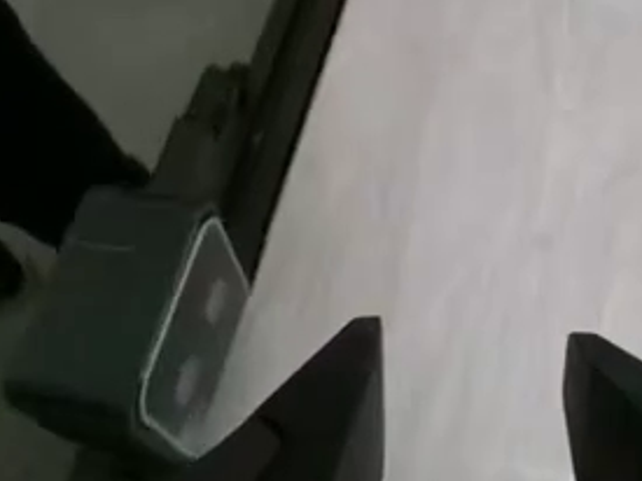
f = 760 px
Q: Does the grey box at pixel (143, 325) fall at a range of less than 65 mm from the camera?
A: Nope.
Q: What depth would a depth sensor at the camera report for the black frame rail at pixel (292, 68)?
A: About 226 mm.
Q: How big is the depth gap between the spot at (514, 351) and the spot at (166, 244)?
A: About 44 mm.
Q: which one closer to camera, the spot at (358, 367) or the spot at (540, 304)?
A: The spot at (358, 367).
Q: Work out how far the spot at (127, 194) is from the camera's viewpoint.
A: About 158 mm.
